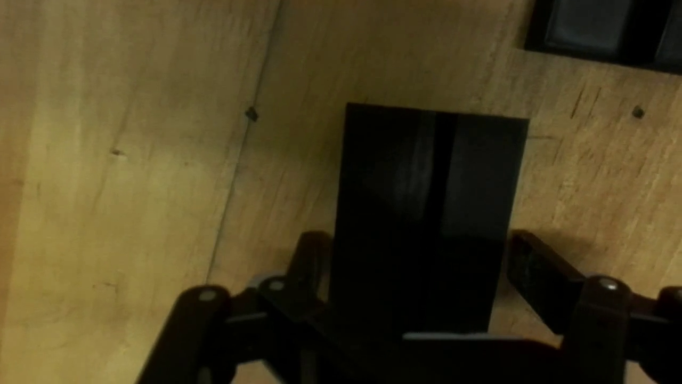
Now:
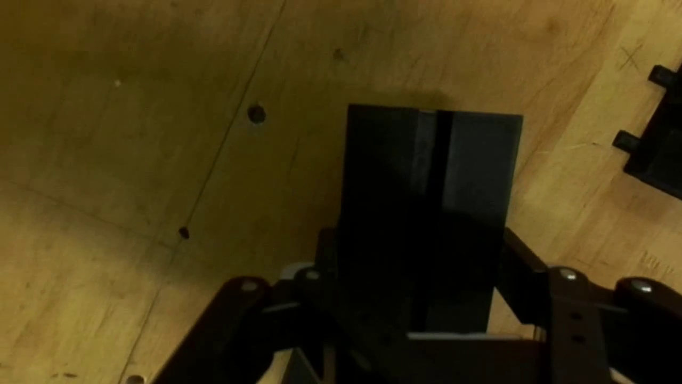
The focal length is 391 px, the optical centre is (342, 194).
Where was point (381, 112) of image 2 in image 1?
moved
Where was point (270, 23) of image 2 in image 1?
out of view
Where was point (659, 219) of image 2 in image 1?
out of view
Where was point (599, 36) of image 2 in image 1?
out of view
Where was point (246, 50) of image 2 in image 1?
out of view
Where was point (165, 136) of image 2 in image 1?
out of view
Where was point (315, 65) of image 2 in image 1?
out of view
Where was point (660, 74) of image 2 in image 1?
out of view
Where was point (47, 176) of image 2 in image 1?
out of view
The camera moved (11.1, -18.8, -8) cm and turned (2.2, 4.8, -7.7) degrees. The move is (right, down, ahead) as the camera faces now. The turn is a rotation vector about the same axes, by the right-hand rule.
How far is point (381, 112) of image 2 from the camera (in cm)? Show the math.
Match in image 1: it moved, so can't triangulate
Estimated depth: about 14.7 cm
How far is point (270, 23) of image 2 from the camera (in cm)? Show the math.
Match in image 1: out of view, so can't triangulate
Estimated depth: about 18.2 cm
